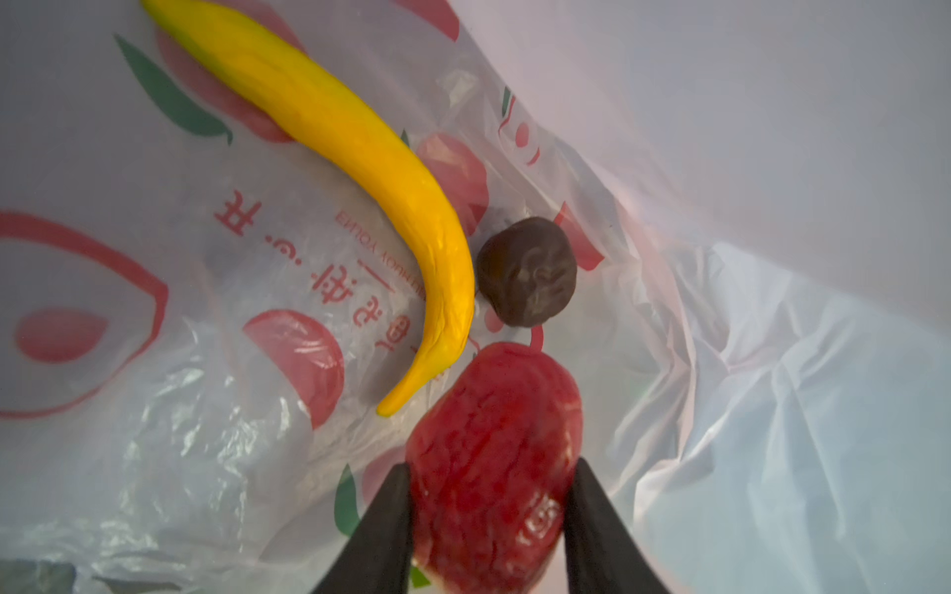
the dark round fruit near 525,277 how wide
6.0 cm.
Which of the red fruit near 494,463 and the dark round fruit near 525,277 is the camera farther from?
The dark round fruit.
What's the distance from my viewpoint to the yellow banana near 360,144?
14.6 cm.
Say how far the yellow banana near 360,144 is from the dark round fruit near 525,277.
10.7 cm.
